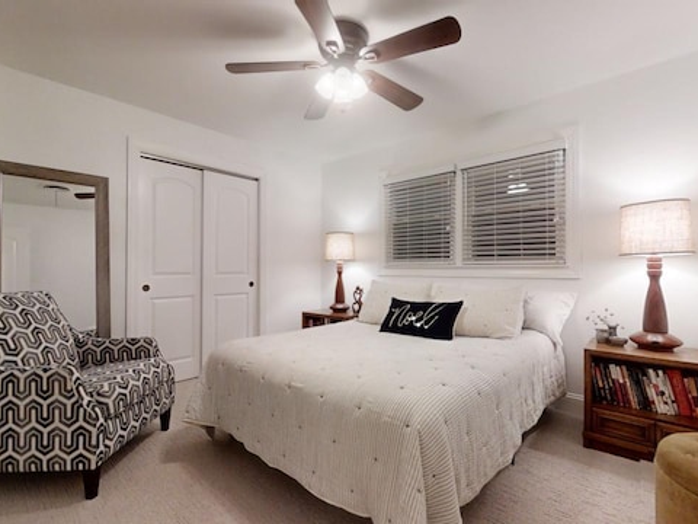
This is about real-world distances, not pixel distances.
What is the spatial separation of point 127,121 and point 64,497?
8.94ft

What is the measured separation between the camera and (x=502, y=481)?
74.2 inches

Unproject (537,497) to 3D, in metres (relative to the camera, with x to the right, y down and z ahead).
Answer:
(0.89, 1.12, 1.76)

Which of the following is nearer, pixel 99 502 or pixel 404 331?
pixel 99 502

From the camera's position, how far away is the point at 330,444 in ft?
4.81

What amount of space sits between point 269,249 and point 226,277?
23.6 inches

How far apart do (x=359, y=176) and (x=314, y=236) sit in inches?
37.7

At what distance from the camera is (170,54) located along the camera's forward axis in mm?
2346

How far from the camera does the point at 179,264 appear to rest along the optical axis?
3474 millimetres

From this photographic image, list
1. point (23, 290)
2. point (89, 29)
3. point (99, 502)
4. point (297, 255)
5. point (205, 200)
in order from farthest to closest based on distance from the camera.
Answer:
point (297, 255)
point (205, 200)
point (23, 290)
point (89, 29)
point (99, 502)

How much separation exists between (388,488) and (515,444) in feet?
2.77

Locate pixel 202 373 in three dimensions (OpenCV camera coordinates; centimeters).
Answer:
(-91, 69, 226)

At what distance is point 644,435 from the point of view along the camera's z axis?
212 cm

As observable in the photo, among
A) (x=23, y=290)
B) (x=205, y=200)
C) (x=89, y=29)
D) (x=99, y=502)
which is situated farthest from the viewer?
(x=205, y=200)

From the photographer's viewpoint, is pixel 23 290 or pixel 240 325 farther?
pixel 240 325

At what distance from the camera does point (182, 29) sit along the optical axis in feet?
6.88

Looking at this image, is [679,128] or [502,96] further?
[502,96]

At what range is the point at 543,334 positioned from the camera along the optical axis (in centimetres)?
260

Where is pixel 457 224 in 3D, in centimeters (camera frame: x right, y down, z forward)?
(102, -35, 348)

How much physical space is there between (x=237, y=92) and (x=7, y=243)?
6.40 feet

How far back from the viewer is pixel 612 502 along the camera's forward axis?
173 cm

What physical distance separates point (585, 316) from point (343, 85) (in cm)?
237

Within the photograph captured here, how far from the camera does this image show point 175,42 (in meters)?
2.22
